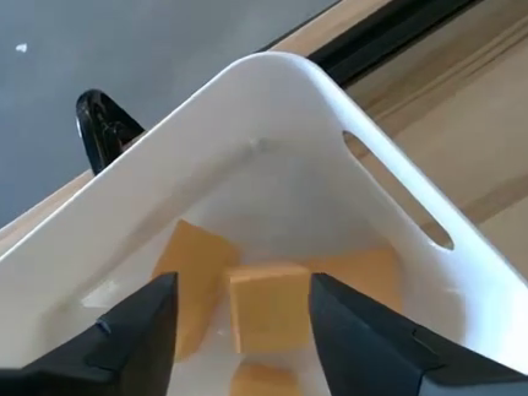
**How far apart are the fingertips and the orange block at 271,305? A rough figure will do.**
~3 inches

